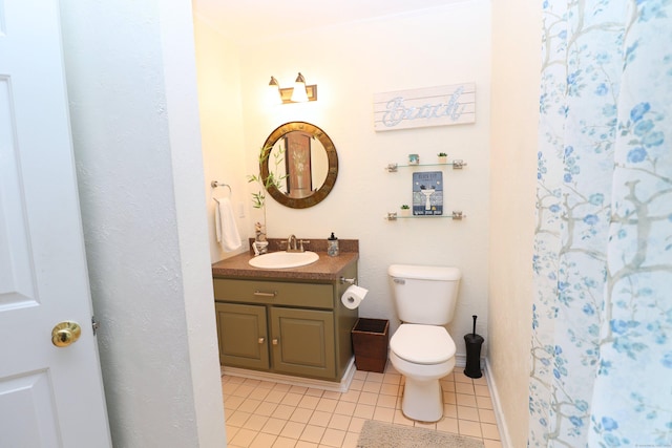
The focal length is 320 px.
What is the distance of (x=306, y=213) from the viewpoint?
2.58 metres

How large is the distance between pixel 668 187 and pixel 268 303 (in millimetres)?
2018

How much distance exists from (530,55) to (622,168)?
1.13m

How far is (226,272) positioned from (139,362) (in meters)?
1.13

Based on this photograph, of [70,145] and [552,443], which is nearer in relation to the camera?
[552,443]

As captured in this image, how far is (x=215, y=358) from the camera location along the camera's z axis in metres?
1.06

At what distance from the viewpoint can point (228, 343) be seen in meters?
2.26

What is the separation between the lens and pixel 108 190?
3.14 feet

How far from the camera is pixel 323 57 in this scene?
7.95 ft

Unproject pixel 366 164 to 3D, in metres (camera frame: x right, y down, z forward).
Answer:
(0.23, -0.45, 2.42)

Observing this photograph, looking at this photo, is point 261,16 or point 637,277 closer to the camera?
point 637,277

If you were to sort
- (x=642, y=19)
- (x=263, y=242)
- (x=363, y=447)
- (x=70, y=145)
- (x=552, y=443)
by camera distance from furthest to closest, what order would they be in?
(x=263, y=242)
(x=363, y=447)
(x=70, y=145)
(x=552, y=443)
(x=642, y=19)

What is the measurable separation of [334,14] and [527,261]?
202cm

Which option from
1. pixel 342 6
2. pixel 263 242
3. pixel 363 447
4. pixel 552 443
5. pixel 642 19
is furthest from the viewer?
pixel 263 242

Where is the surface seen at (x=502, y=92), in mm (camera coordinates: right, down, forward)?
(939, -740, 1798)

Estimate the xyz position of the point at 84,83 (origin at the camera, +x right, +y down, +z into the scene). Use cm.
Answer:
(-74, -41, 94)

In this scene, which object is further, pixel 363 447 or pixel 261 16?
pixel 261 16

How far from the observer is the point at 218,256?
2373 mm

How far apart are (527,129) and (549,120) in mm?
578

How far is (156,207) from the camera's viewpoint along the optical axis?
912 mm

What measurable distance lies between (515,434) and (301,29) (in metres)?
2.84

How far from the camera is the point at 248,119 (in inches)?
104

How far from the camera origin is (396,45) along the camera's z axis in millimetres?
2270
